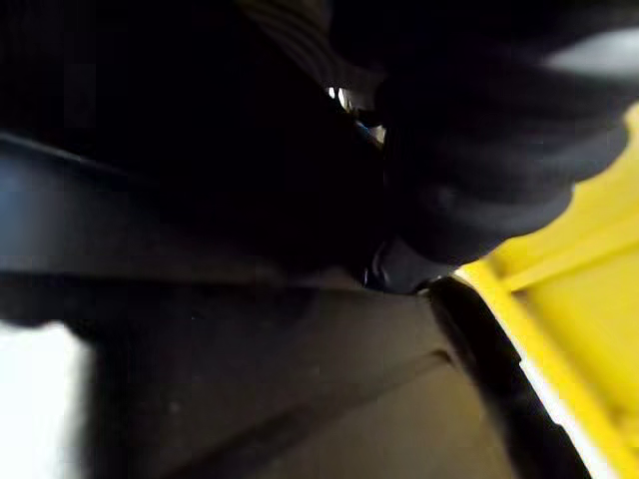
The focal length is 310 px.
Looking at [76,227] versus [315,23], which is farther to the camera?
[315,23]

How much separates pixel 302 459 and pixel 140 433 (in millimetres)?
43

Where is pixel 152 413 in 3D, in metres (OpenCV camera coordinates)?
(-0.039, 0.035, 0.070)

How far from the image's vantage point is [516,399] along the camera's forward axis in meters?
0.206

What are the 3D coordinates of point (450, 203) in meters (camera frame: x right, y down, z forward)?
(0.034, -0.015, 0.087)

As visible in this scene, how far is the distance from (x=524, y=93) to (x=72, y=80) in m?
0.112

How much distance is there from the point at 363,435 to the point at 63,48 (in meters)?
0.143

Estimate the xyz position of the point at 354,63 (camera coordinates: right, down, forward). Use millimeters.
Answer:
(7, -51, 82)

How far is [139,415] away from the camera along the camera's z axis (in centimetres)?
6.8

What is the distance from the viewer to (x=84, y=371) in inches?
2.56

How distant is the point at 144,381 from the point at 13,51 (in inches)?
3.74

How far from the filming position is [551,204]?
8.1 centimetres

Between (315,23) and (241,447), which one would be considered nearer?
(241,447)

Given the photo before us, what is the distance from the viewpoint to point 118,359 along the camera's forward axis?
0.232 feet

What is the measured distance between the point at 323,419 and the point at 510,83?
0.099 m

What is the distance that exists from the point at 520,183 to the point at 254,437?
3.60 inches

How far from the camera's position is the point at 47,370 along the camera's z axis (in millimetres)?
61

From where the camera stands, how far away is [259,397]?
8.8 centimetres

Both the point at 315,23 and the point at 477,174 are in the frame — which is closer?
the point at 477,174

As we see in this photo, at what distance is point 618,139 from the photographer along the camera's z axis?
6.7cm

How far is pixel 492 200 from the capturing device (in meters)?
0.082
